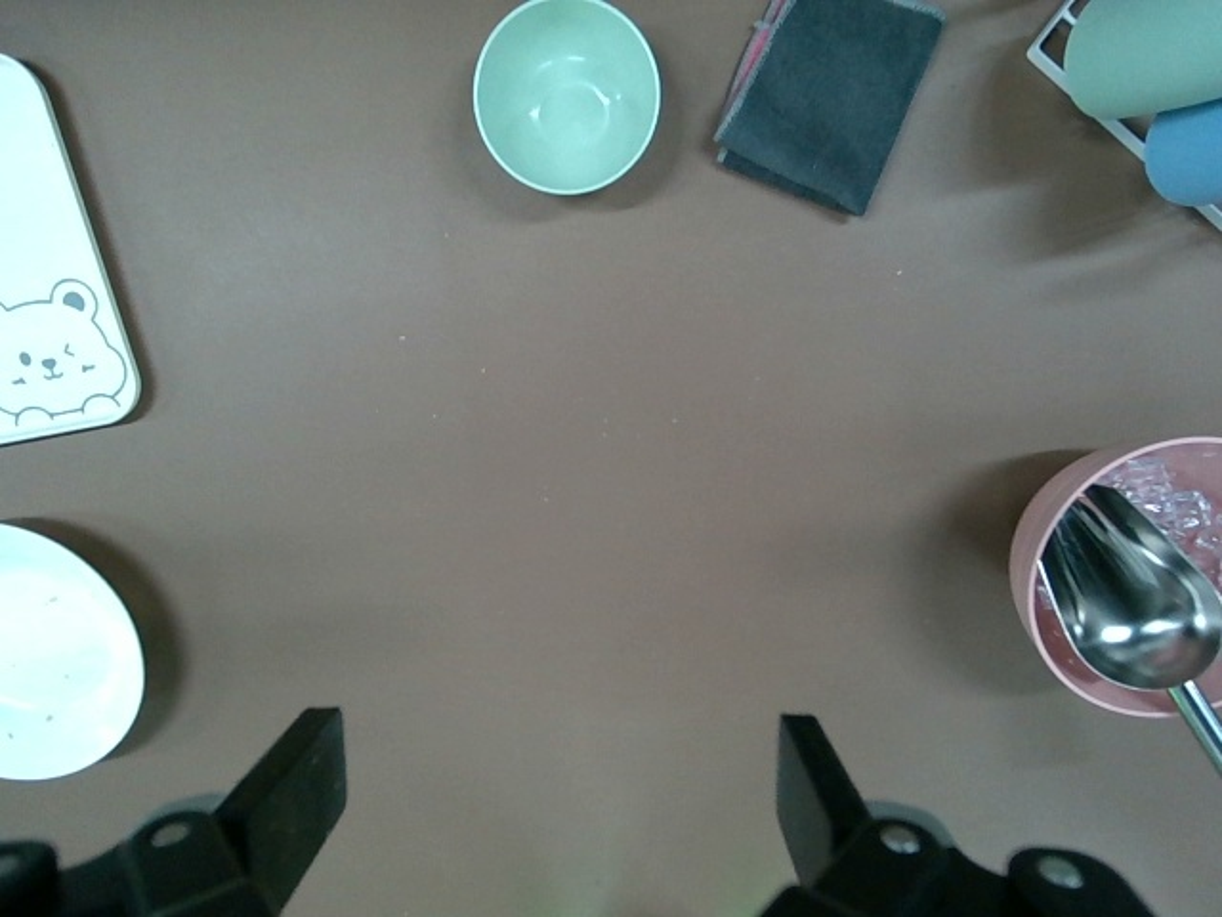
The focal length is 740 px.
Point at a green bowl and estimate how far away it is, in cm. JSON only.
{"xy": [566, 94], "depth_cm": 51.0}
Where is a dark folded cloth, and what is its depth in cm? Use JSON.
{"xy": [831, 96], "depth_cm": 50.0}
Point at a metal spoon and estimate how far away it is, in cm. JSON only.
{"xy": [1137, 612], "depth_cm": 51.2}
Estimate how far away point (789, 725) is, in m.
0.147
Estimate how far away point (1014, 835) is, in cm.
63.7
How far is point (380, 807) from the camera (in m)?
0.648
